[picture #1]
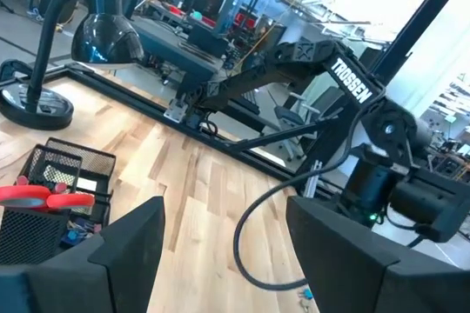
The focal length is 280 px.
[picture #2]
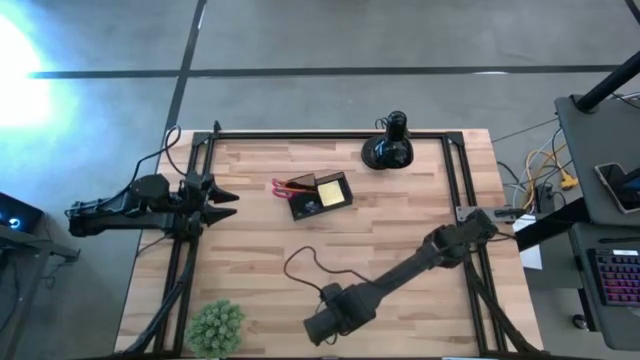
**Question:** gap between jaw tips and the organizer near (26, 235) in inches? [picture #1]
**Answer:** 9.3

